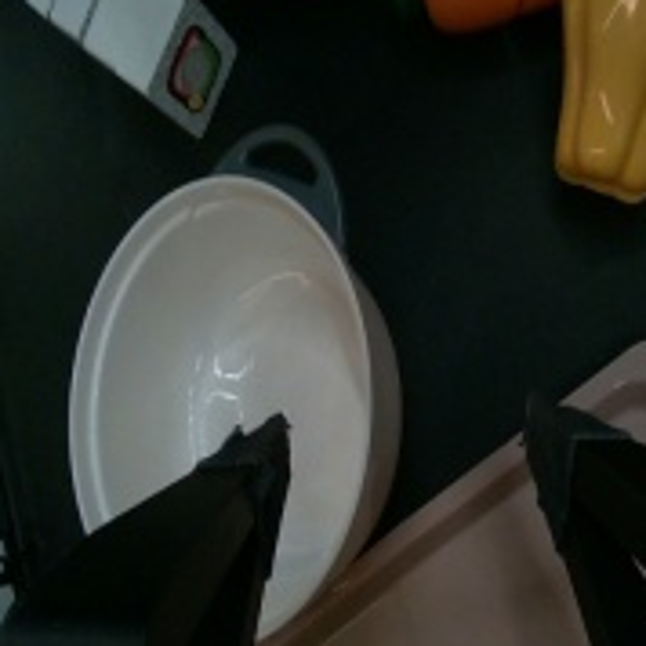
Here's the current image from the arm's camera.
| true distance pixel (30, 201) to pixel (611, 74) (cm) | 27 |
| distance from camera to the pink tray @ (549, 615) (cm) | 19 |
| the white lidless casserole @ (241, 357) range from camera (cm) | 24 |
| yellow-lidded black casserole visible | nope |
